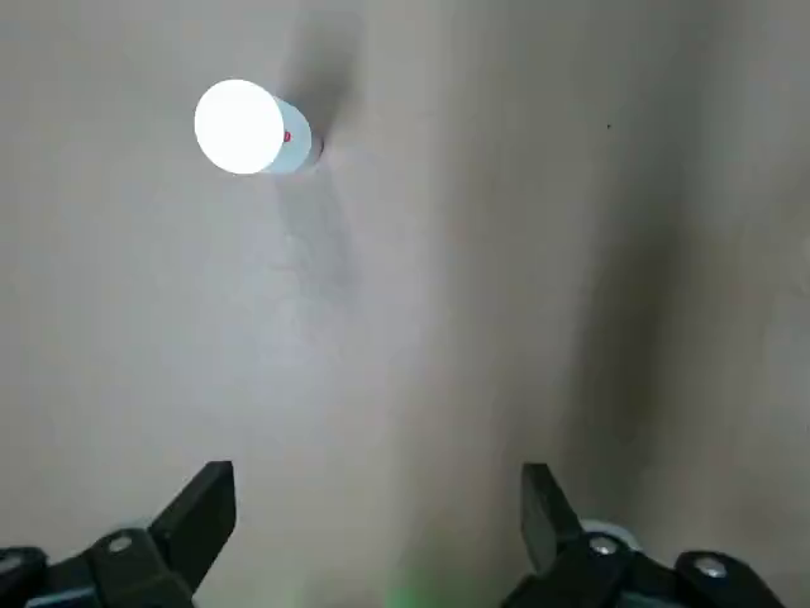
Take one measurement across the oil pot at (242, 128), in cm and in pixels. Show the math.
Real span: about 5.8 cm
Opposite edges: (232, 172), (276, 97)
Span in pixels = sqrt((276 - 232)^2 + (172 - 97)^2) = 87 px
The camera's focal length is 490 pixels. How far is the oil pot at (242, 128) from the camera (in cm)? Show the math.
Depth = focal length * real span / span in pixels = 490 * 5.8 / 87 = 32.7 cm
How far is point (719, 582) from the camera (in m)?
0.086
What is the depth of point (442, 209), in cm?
51.5
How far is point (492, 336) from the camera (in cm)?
55.6
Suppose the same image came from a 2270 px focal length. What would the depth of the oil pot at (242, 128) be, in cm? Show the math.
Depth = focal length * real span / span in pixels = 2270 * 5.8 / 87 = 151.3 cm
